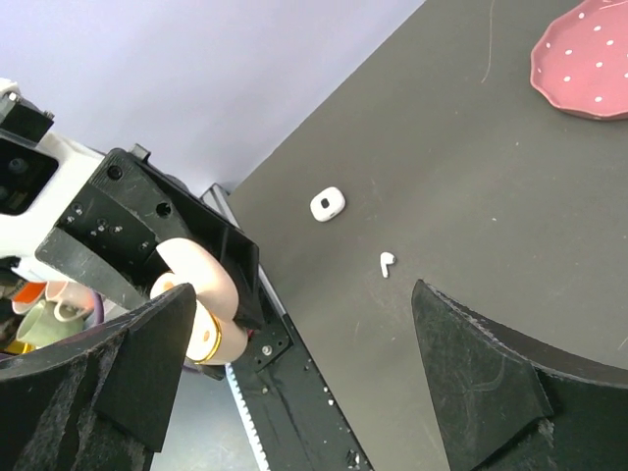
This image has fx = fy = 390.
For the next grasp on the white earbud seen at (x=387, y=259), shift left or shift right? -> right
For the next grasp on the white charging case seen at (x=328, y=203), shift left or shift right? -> right
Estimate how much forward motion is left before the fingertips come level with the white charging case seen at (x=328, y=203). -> about 0.335 m
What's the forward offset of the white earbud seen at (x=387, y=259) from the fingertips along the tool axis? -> about 0.220 m
